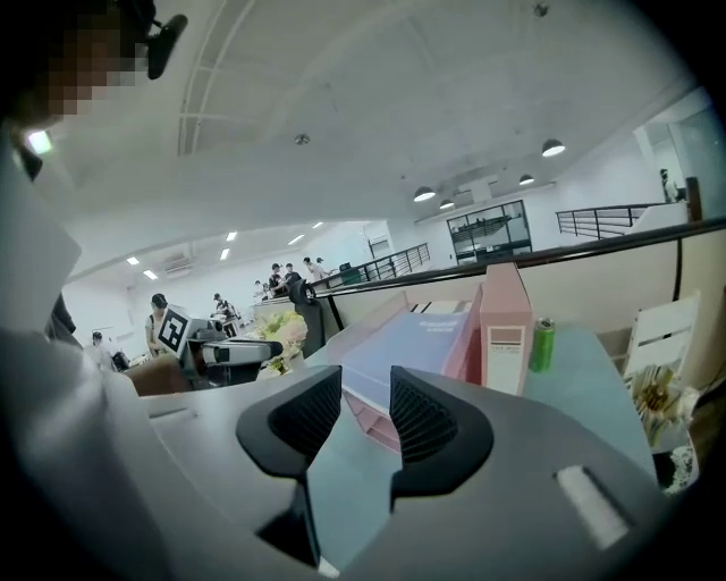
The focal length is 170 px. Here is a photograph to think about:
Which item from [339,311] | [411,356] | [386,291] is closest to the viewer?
[411,356]

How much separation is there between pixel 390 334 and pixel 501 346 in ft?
0.78

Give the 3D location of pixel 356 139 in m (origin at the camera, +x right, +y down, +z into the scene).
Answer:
(-0.149, -2.691, 2.621)

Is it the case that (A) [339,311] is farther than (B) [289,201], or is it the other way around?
(B) [289,201]

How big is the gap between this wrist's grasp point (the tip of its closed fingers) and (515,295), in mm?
211

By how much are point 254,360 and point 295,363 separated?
10.96 inches

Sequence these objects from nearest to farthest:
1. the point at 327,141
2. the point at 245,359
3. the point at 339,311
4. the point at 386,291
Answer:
the point at 245,359
the point at 386,291
the point at 339,311
the point at 327,141

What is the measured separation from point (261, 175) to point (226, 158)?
24.23 inches

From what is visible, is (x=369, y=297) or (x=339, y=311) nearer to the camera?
(x=369, y=297)

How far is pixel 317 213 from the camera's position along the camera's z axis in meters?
3.18

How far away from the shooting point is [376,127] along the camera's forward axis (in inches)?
95.94

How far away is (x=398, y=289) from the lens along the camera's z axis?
81.7 centimetres

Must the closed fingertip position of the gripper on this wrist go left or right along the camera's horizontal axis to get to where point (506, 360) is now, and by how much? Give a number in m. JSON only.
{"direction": "right", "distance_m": 0.175}

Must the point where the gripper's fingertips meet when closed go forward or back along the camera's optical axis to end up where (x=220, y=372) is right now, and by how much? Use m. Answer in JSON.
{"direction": "forward", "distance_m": 0.089}

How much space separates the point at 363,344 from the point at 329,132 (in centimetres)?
338.6

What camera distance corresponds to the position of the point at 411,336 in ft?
1.10

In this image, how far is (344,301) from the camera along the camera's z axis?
107.9 cm

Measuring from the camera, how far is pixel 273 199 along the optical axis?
2491 millimetres

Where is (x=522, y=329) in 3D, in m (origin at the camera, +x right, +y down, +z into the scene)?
(0.169, 0.049, 0.142)

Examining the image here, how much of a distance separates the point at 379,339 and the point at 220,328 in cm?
31.4

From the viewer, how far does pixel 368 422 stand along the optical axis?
358mm

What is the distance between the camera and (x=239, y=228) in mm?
2218

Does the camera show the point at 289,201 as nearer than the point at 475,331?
No

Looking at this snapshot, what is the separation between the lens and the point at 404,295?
1.742 feet

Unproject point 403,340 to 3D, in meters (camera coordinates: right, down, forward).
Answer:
(0.077, 0.113, 0.328)

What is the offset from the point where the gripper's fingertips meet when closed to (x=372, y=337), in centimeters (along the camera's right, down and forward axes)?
(2.5, 6.9, 27.5)

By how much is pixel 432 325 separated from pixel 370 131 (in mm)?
3583
